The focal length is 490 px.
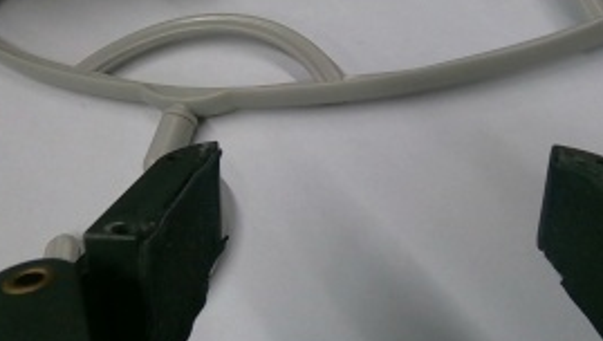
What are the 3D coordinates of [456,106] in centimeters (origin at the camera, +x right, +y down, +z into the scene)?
(5.8, -2.4, 17.8)

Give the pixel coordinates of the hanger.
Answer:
(442, 70)

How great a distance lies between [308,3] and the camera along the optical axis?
0.223 m

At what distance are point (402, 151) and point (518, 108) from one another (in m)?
0.046

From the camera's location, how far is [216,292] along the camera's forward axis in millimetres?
162

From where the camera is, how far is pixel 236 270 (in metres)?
0.165

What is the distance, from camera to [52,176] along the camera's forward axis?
203mm

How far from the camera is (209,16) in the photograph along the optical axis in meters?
0.226

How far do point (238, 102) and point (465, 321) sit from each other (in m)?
0.115

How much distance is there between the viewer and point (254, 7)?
23.0 cm

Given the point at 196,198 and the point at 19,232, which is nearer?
the point at 196,198

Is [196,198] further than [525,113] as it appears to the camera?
No

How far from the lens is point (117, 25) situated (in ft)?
0.797

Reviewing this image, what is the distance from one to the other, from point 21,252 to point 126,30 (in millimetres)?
113

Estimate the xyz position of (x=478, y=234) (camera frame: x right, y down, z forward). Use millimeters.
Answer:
(56, 20, 153)

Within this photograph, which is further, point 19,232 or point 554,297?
point 19,232

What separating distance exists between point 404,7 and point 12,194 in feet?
0.592

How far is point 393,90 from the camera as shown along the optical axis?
0.599 ft
